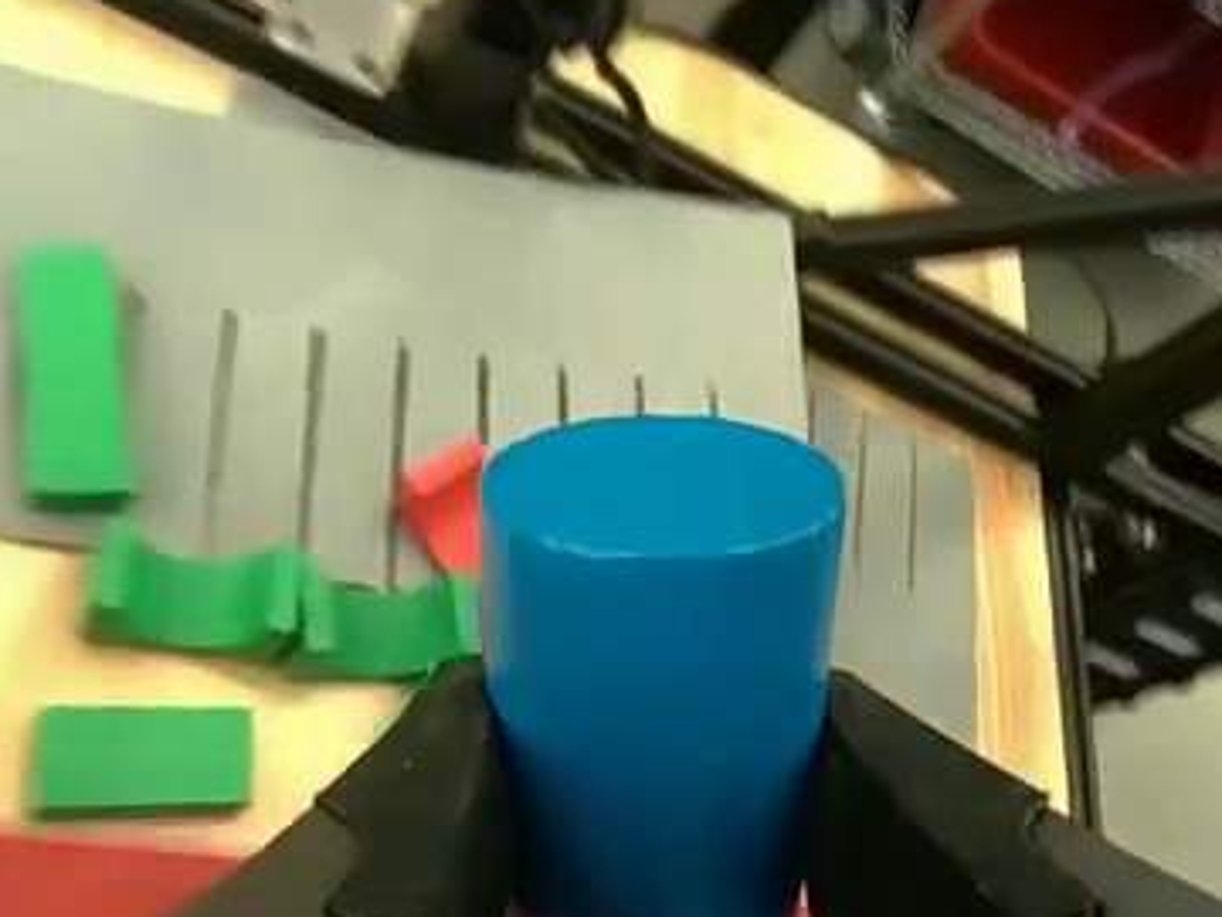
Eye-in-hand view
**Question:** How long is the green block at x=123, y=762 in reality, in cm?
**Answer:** about 6.0cm

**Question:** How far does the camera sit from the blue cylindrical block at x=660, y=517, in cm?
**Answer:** about 8.2cm

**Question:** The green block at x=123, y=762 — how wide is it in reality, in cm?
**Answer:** about 3.0cm

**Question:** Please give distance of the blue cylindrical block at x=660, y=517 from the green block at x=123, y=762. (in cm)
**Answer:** about 27.8cm

